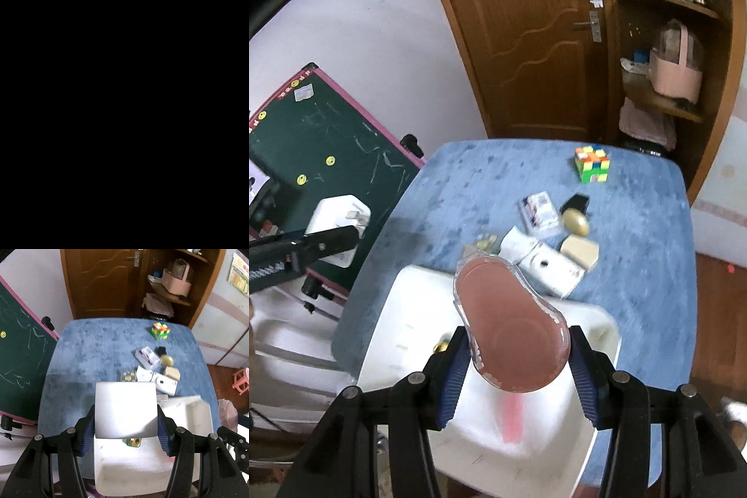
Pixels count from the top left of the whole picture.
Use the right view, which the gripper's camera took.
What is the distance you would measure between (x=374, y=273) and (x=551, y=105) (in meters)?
1.34

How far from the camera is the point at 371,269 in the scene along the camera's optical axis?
47.2cm

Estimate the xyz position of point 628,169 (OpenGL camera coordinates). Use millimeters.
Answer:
(274, 176, -432)

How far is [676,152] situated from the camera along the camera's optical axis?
29.95 inches

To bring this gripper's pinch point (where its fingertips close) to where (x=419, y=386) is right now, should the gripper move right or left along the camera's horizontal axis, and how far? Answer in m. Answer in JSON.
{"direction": "left", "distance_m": 0.040}

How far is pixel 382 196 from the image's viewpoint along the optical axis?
670 millimetres

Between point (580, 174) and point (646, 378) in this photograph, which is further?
point (580, 174)

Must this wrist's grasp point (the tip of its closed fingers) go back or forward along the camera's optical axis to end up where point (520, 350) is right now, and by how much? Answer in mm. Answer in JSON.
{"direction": "back", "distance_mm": 32}

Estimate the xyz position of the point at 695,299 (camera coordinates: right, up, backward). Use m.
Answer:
(0.305, -0.073, -0.266)

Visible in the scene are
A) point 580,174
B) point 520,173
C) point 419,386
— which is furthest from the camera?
point 520,173

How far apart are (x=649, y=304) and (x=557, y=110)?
4.421 ft

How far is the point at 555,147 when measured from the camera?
524 millimetres

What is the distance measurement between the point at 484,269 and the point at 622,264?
0.30 meters

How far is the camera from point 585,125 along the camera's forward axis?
1256mm

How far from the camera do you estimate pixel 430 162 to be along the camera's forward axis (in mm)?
620

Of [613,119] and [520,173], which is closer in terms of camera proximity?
[520,173]

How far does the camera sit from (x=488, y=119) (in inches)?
58.95

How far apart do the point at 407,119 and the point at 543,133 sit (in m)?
0.89

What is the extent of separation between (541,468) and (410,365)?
258 mm

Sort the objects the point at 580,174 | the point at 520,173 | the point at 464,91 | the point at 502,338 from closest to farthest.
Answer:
the point at 502,338 < the point at 580,174 < the point at 520,173 < the point at 464,91

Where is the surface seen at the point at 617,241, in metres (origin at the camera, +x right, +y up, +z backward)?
(0.197, 0.015, -0.356)

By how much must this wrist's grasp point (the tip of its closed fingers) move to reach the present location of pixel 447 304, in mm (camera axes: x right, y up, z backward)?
(-97, -42, -252)

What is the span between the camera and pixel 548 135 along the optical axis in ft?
4.73

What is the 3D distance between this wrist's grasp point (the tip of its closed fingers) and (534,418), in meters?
0.22

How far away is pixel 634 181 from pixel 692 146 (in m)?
0.52

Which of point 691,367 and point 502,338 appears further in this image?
point 691,367

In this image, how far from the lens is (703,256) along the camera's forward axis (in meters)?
0.89
